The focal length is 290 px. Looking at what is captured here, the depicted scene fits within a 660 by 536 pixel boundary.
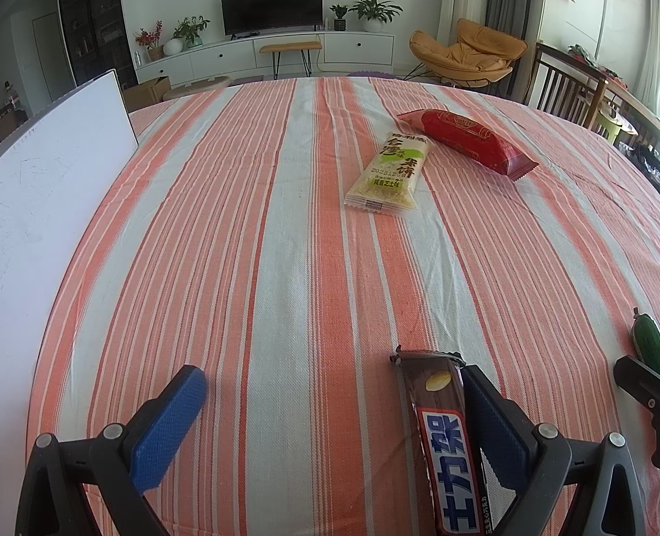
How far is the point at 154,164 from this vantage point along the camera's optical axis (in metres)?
0.221

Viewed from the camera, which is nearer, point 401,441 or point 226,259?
point 401,441

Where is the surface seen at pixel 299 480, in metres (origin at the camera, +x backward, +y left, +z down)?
(-0.083, 0.011, 0.075)

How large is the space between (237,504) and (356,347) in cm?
8.0

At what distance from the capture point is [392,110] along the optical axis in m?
0.279

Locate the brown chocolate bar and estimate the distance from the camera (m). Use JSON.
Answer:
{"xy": [447, 456], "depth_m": 0.075}

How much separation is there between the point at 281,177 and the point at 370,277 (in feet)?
0.328

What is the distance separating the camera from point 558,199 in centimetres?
19.2

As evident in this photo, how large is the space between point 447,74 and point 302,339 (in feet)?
6.035

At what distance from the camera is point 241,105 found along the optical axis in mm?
299

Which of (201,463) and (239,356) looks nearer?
(201,463)

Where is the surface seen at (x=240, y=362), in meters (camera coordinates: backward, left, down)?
(-0.112, 0.037, 0.039)

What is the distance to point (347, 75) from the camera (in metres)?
2.026

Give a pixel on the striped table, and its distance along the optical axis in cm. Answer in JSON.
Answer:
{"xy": [253, 243], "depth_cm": 15.4}

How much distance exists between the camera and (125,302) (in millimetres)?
130

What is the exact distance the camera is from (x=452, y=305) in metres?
0.129

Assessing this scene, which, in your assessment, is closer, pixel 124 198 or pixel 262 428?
pixel 262 428

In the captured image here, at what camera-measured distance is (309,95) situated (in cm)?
30.9

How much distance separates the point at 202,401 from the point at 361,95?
34.9 centimetres

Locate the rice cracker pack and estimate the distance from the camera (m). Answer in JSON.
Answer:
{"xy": [389, 171], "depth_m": 0.174}
